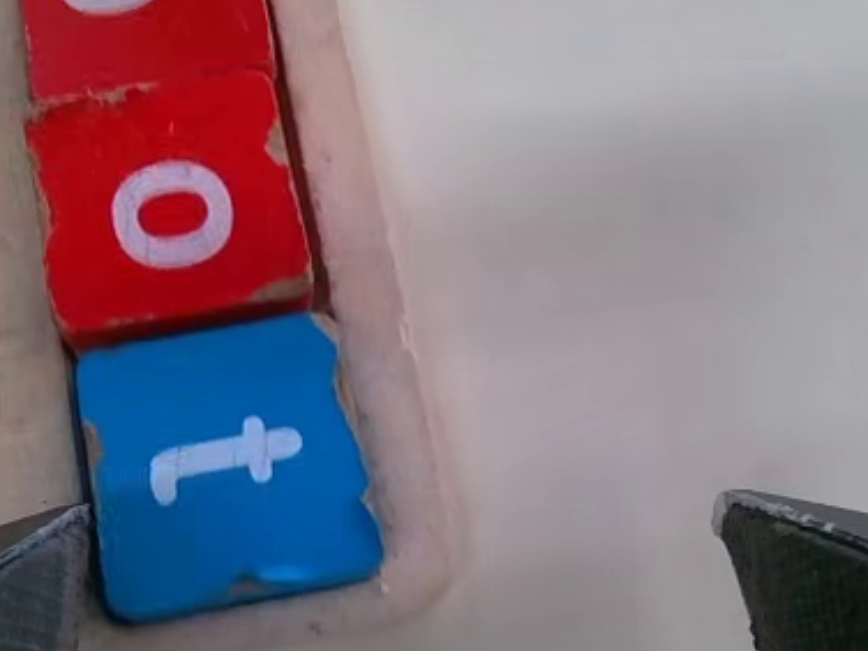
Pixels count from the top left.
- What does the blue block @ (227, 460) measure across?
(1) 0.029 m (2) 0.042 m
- 1
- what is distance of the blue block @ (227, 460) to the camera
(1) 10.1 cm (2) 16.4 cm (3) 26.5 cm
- 1
